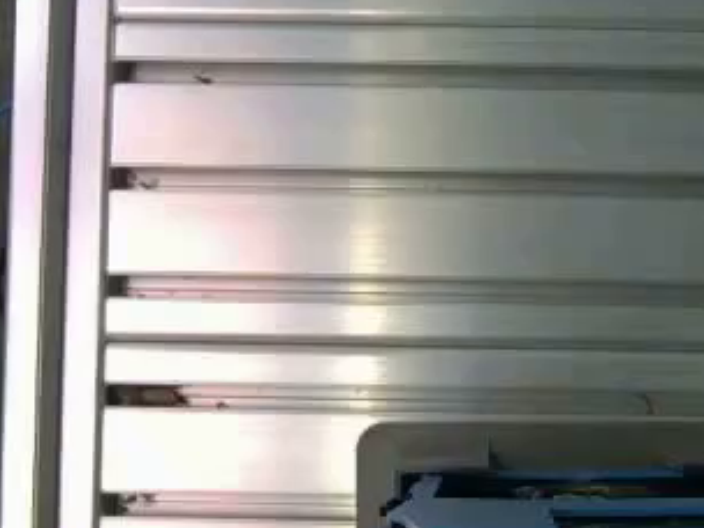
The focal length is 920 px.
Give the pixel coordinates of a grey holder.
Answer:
(415, 464)

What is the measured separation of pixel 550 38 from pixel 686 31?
51 mm

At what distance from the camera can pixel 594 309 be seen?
329 mm

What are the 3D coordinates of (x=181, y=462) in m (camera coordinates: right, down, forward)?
(-0.061, 0.073, 0.344)

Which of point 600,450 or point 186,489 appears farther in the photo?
point 186,489

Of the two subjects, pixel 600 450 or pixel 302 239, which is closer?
pixel 600 450

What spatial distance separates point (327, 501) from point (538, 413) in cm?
8.3

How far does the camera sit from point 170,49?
365 millimetres

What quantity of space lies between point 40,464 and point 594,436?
203mm

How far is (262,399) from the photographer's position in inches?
13.56

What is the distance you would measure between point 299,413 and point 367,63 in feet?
0.433

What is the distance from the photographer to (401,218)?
1.128ft

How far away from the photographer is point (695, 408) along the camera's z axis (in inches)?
12.53

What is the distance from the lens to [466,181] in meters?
0.342

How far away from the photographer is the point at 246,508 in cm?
33.9

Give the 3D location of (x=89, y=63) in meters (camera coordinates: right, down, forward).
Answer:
(-0.096, -0.073, 0.366)

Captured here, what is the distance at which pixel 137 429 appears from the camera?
347 mm

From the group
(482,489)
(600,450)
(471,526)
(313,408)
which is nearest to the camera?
(471,526)
